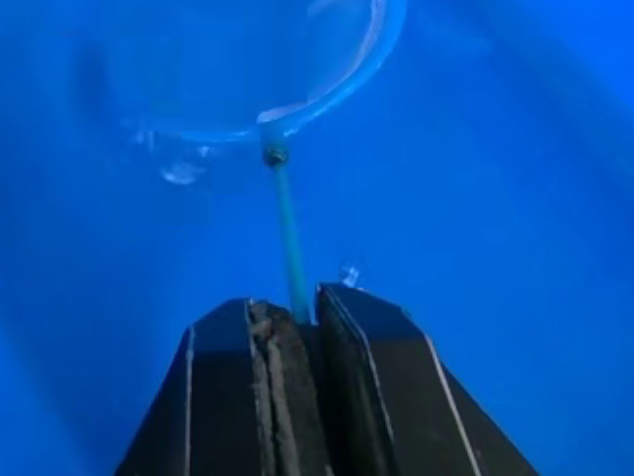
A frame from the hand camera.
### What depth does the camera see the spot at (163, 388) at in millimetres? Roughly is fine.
Roughly 69 mm

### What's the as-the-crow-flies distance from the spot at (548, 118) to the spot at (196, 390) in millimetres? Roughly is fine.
Roughly 174 mm

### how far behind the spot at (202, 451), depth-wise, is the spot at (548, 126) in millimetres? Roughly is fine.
Roughly 155 mm

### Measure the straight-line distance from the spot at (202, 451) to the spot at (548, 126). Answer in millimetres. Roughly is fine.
Roughly 178 mm

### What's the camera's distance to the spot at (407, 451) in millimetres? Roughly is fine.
Roughly 63 mm

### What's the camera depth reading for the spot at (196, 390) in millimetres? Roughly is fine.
Roughly 68 mm

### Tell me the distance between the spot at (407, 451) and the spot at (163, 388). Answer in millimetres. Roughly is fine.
Roughly 22 mm

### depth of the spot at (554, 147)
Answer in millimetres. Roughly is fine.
Roughly 216 mm

